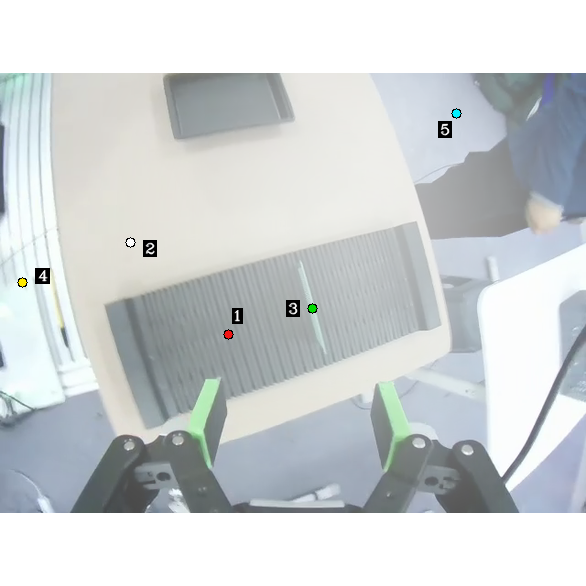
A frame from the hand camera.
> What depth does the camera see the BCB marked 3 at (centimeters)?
44.5 centimeters.
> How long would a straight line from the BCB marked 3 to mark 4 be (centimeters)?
55.2 centimeters.
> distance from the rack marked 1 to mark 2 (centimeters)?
19.6 centimeters.
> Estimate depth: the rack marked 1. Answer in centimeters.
44.1 centimeters.
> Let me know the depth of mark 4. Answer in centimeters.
48.1 centimeters.
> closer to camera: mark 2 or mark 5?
Mark 2.
